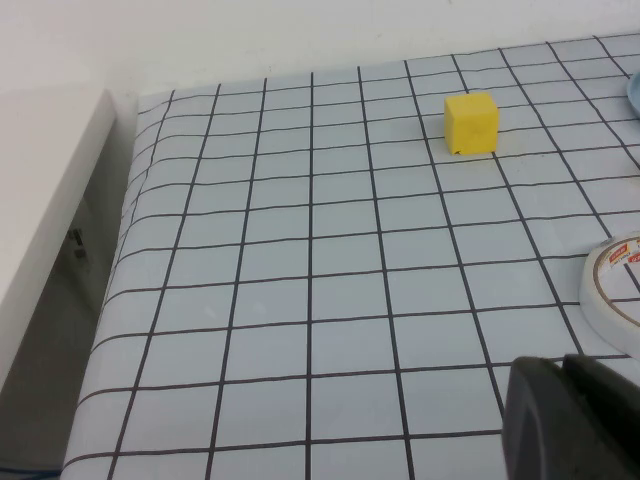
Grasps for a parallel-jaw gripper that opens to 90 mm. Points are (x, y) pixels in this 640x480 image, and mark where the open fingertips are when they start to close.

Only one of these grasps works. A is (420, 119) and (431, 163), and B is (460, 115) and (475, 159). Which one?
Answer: B

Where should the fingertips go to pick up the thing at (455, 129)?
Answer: [[432, 139], [504, 132]]

